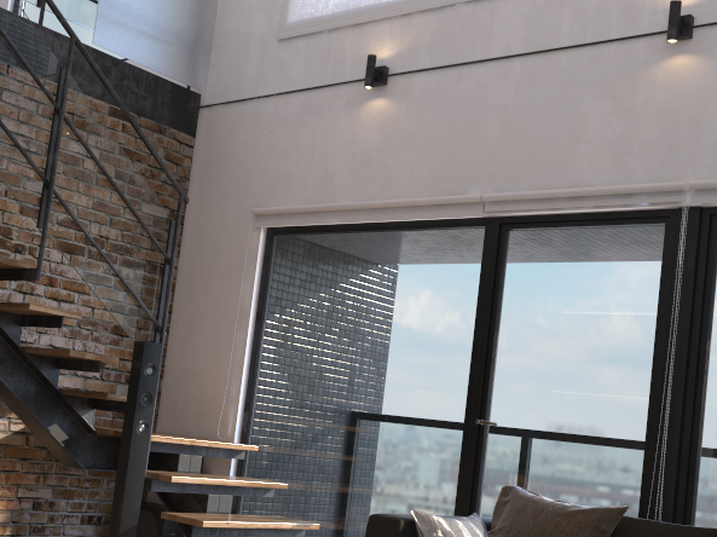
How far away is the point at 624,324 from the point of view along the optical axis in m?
5.00

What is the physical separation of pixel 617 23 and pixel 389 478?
252cm

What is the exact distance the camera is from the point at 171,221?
18.2 feet

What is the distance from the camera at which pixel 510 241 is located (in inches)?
215

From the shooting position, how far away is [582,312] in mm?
5146

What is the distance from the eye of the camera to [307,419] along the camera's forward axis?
6035mm

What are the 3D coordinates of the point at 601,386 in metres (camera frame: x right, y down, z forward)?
(1.12, 0.55, 5.01)

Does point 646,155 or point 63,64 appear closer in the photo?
point 646,155

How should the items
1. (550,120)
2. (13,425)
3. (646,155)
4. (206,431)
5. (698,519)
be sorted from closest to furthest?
(698,519) < (646,155) < (550,120) < (13,425) < (206,431)

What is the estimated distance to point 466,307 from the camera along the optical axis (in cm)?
553

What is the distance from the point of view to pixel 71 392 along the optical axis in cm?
546

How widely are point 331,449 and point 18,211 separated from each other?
220cm

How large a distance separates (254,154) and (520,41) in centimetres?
185

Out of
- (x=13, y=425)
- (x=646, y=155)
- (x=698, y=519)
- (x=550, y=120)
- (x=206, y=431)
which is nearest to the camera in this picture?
(x=698, y=519)

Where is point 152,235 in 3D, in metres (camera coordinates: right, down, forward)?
(-1.04, -0.17, 5.42)

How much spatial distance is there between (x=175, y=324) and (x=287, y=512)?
149 cm

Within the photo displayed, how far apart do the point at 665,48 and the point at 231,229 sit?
9.14ft

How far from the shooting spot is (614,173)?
5.10 meters

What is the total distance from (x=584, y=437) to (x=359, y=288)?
1.58 metres

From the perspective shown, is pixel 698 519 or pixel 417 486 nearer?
pixel 698 519

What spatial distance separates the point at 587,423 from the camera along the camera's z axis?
16.5 feet

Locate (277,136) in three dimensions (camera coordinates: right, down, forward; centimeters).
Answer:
(-49, -80, 653)

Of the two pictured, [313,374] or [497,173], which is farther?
[313,374]
